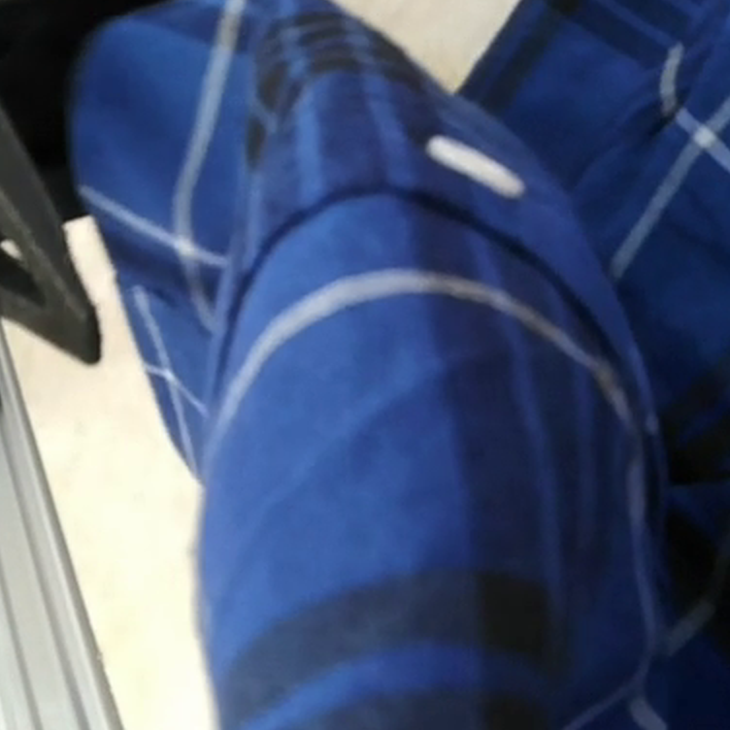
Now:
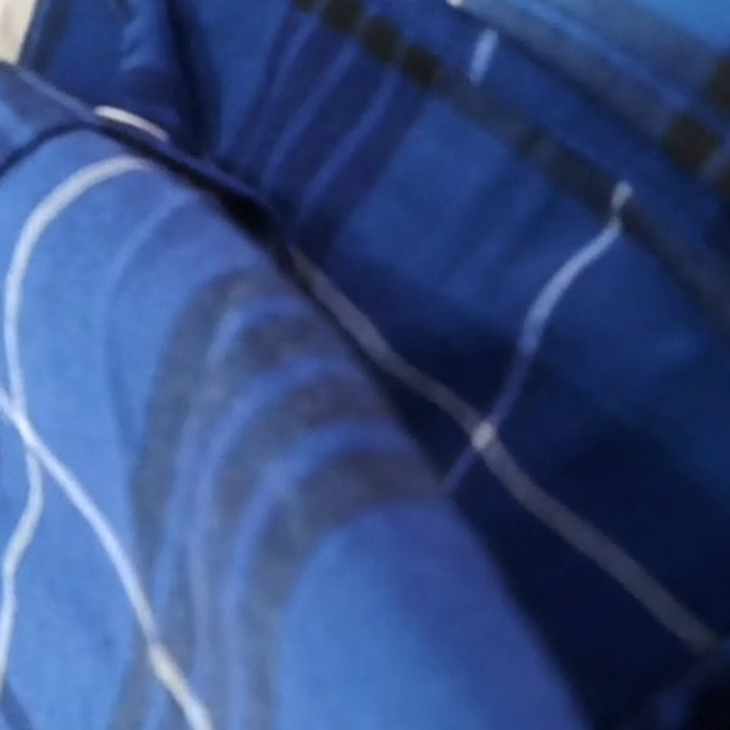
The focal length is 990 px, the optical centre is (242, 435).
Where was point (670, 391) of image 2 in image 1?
out of view
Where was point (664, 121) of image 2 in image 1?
out of view
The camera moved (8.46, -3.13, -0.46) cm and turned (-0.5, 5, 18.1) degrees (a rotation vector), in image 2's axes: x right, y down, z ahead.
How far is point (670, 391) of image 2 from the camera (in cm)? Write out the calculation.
Same point in image 1: out of view, so can't triangulate
Depth by eye ≈ 11.9 cm
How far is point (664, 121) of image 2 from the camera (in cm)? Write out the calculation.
Same point in image 1: out of view, so can't triangulate
Depth by eye ≈ 12.2 cm
